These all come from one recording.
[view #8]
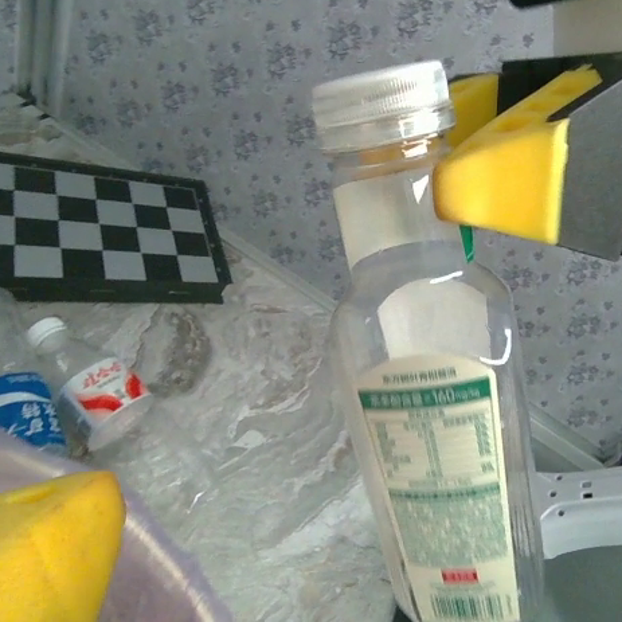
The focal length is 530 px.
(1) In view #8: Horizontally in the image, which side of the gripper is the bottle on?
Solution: right
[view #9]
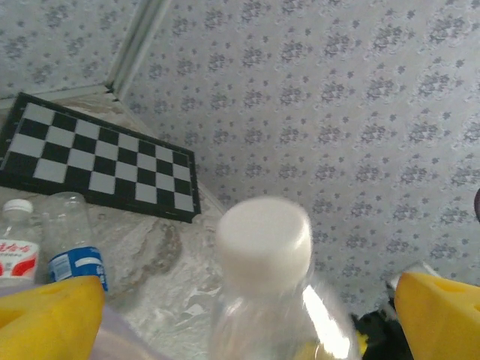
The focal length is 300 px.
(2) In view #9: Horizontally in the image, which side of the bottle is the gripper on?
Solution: right
